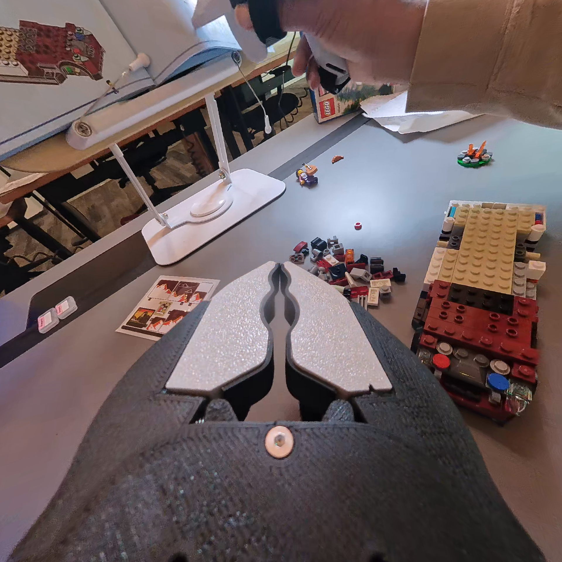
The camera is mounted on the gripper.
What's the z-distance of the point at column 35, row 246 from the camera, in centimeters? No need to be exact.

272 cm.

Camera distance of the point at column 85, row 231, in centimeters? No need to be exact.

157 cm.

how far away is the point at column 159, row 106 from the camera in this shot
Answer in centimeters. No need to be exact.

24 cm.

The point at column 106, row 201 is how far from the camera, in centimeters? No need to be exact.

305 cm.

